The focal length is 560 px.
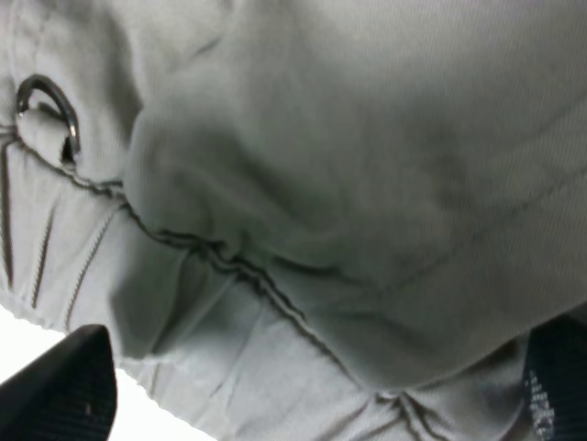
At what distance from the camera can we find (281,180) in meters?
0.12

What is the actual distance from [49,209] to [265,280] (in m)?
0.06

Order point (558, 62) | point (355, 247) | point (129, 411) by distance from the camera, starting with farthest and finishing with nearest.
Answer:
point (129, 411) > point (355, 247) > point (558, 62)

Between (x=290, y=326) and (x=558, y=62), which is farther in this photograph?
(x=290, y=326)

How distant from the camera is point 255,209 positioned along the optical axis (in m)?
0.13

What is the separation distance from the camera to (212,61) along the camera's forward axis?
4.79 inches

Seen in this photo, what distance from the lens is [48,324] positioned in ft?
0.50

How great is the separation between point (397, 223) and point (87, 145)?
0.08 meters

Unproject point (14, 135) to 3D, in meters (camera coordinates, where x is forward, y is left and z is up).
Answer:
(0.145, 0.072, 0.021)

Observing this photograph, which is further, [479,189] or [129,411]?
[129,411]

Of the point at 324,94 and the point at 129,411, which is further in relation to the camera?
the point at 129,411

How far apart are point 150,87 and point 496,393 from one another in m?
0.10

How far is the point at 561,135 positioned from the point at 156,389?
0.12m

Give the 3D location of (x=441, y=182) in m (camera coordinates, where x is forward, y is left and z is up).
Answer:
(0.114, -0.030, 0.007)

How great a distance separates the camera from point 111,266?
136 mm

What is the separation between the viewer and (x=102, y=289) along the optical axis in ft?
0.45

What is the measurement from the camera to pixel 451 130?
0.11 metres

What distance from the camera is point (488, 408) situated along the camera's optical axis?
12.0cm

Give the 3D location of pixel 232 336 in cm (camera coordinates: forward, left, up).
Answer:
(13.4, 1.5, -2.8)

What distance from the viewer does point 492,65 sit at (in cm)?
10.5

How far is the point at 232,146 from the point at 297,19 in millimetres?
30

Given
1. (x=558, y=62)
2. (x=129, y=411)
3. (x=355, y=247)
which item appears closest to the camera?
(x=558, y=62)

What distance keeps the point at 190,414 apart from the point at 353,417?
50mm
